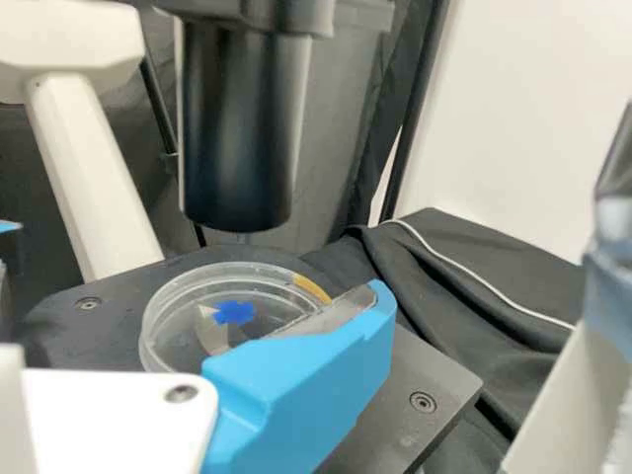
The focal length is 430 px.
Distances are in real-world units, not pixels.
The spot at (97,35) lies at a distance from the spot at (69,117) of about 7.5cm.
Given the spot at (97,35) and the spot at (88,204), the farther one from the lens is the spot at (97,35).
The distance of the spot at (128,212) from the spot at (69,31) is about 14.3cm.
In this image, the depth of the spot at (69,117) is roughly 30.1cm.
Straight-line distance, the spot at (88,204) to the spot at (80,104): 8.1cm.
